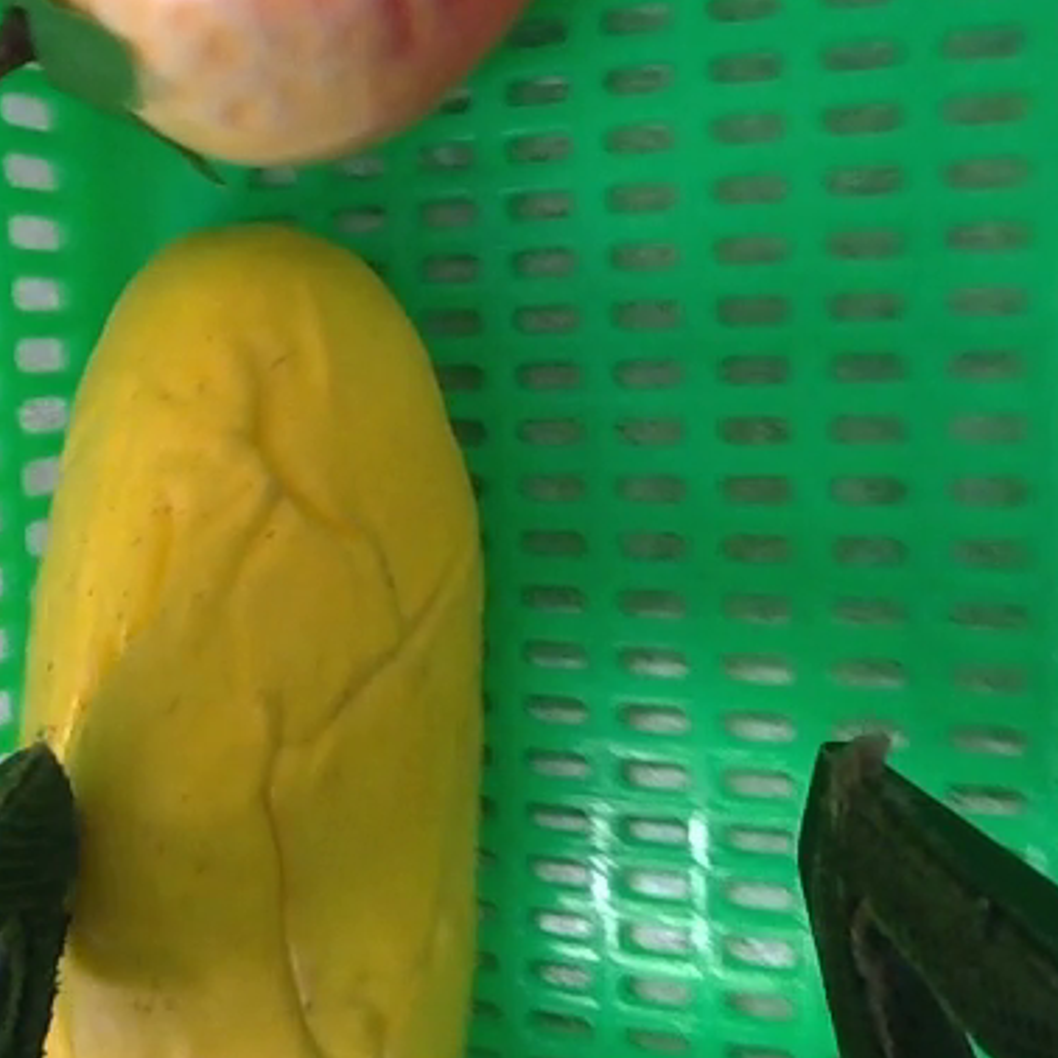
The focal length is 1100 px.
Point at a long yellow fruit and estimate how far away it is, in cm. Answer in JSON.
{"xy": [253, 670], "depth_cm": 9.5}
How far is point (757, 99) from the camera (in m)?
0.119
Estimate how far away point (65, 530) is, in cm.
10.6
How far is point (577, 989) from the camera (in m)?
0.133
